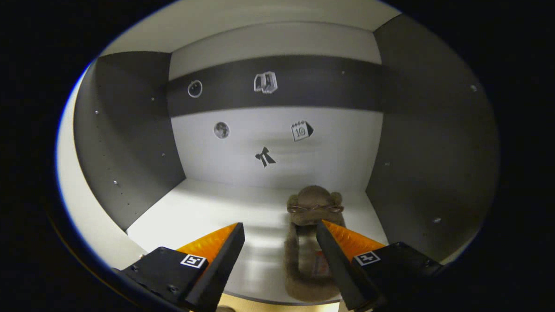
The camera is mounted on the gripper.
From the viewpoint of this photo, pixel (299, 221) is 15.8 cm away.
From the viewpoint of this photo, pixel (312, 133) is 28.1 cm away.
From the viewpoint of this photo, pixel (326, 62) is 21.8 cm away.
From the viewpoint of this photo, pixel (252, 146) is 31.3 cm away.
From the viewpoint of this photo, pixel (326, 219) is 15.8 cm away.
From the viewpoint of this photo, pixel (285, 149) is 30.5 cm away.
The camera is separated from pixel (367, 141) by 26.7 cm.
